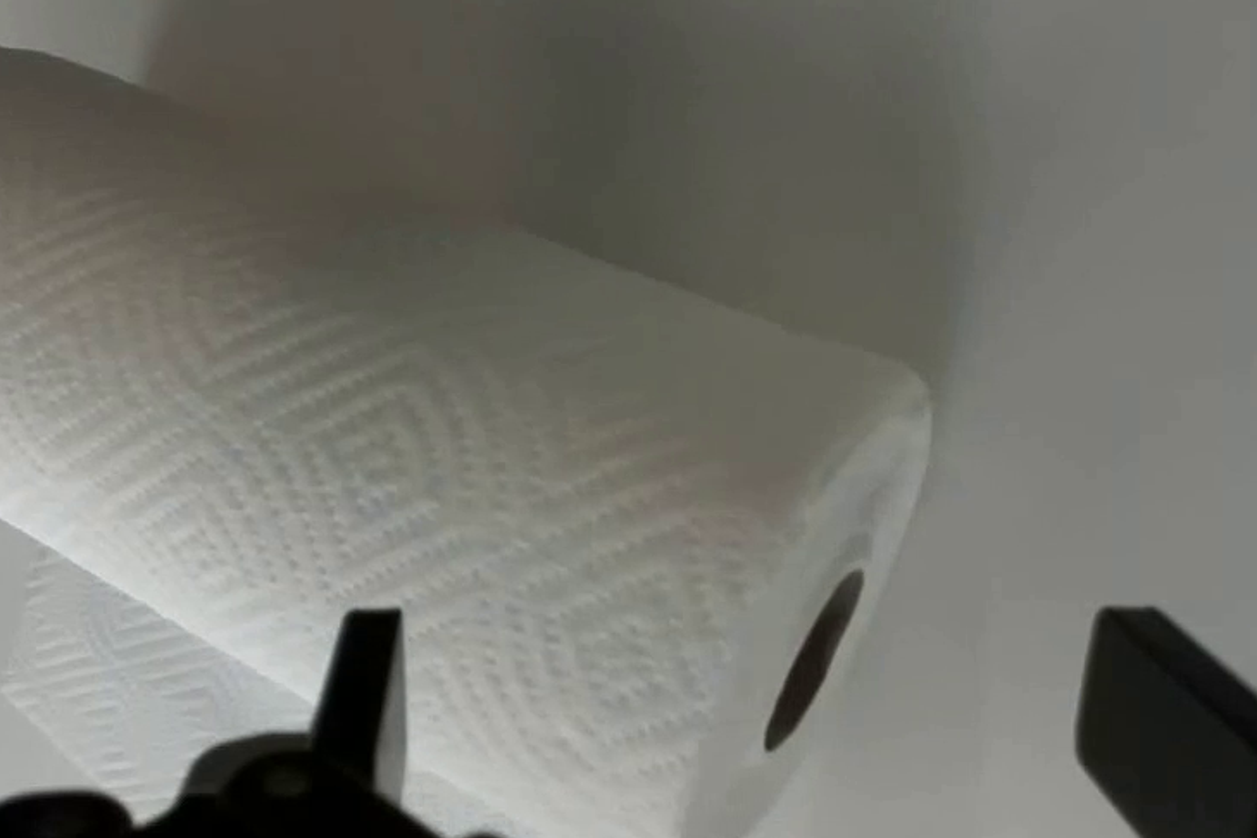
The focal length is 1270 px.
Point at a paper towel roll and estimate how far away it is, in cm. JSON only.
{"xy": [318, 402], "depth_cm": 25.5}
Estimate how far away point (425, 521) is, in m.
0.243
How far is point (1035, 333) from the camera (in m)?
0.291
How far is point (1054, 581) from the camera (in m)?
0.299
